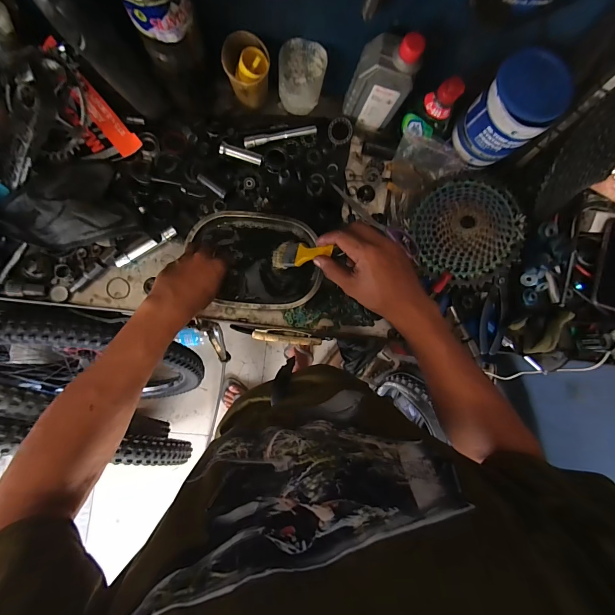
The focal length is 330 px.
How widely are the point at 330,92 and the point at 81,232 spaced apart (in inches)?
18.56

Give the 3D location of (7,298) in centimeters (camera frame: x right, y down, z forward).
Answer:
(-45.6, -1.3, 50.1)

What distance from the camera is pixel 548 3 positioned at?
14.42 inches

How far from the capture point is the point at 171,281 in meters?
0.413

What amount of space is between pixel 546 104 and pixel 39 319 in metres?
0.975

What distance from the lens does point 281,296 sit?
549 mm

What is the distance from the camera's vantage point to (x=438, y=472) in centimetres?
27.1

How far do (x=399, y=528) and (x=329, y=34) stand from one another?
1.950ft

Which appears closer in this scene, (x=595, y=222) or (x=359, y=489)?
(x=359, y=489)

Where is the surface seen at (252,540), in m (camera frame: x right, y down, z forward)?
(-0.037, 0.156, 0.221)

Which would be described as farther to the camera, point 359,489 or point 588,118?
point 588,118

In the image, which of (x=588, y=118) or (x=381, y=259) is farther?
(x=588, y=118)

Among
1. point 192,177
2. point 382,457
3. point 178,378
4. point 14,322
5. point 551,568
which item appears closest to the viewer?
point 551,568

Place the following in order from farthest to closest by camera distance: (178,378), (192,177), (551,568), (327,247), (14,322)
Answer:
(178,378), (14,322), (192,177), (327,247), (551,568)

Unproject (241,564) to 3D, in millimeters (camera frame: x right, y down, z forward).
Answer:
(-41, 158, 203)

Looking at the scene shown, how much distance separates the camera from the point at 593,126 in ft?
1.465

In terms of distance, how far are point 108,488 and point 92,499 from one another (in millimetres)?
59

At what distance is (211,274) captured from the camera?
443 millimetres

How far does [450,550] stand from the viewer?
0.192 m

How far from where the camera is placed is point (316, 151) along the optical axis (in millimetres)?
580

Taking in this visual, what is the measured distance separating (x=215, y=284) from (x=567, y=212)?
0.617 meters

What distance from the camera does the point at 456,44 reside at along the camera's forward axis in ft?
1.516

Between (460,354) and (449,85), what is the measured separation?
37.1 cm
